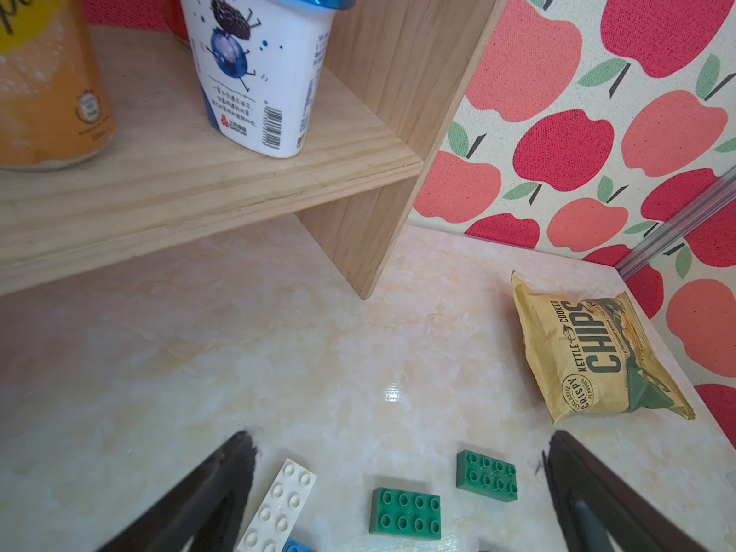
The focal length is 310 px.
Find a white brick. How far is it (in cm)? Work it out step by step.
Location: (278, 507)
Edges: (261, 504), (295, 523)
Size in pixels = √((295 − 261)² + (523 − 504)²) = 39 px
Physical size ≈ 3.2 cm
Depth = focal length × physical size / size in pixels = 310 × 3.2 / 39 = 25.4 cm
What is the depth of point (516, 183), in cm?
58.6
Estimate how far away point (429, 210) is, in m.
0.607
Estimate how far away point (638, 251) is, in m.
0.754
